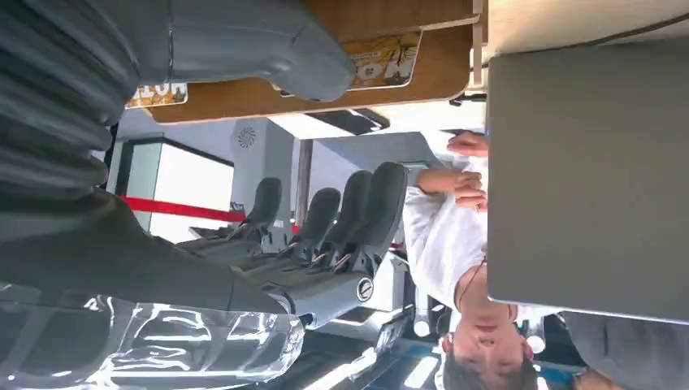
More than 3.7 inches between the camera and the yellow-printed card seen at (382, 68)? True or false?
true
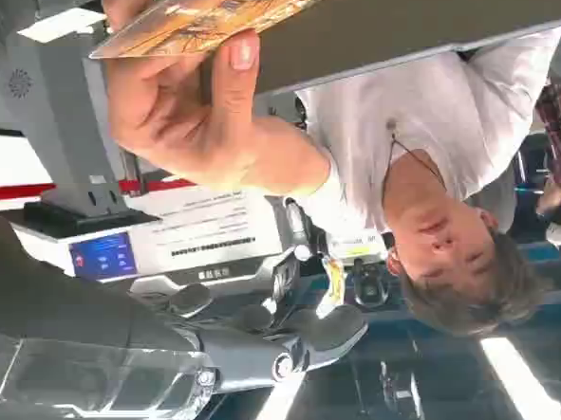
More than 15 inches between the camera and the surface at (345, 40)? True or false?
false
